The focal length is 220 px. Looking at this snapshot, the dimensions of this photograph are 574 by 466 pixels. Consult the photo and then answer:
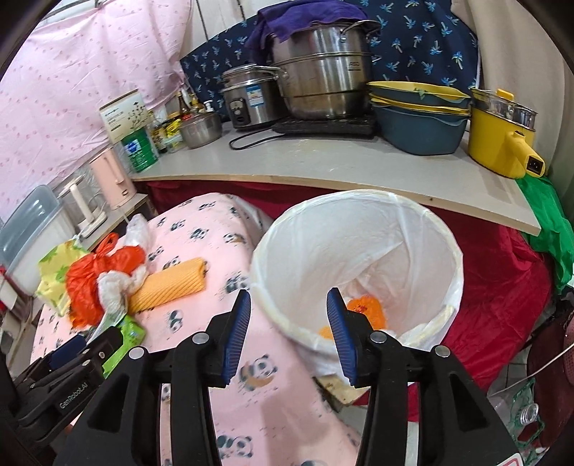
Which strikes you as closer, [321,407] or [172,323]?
[321,407]

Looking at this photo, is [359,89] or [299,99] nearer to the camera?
[359,89]

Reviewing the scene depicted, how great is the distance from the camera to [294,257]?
34.9cm

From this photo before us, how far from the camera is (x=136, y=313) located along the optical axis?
259 mm

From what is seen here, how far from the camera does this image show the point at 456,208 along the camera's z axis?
25.3 centimetres

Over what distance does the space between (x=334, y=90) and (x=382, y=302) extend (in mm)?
498

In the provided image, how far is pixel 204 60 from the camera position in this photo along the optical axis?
832mm

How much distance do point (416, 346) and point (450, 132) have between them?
1.320ft

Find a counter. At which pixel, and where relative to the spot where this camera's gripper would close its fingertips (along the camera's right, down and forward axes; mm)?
[323, 169], offset (62, -167, 255)

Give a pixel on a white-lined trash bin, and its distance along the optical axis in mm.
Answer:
[359, 251], 389 mm

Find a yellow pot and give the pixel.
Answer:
[502, 140]

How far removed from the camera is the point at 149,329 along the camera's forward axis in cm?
23.4

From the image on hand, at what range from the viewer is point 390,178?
12.74 inches

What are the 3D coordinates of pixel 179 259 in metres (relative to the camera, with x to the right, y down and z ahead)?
(-0.174, 0.030, 0.324)

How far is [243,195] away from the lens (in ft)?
1.71

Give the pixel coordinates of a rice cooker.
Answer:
(248,97)

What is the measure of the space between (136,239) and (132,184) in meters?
0.63

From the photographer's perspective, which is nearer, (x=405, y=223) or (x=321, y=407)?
(x=321, y=407)

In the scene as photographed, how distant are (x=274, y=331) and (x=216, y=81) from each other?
1.27 m

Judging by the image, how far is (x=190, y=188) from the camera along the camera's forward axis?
644 mm

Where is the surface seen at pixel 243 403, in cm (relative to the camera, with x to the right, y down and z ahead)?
(-3.9, 14.2, 15.3)
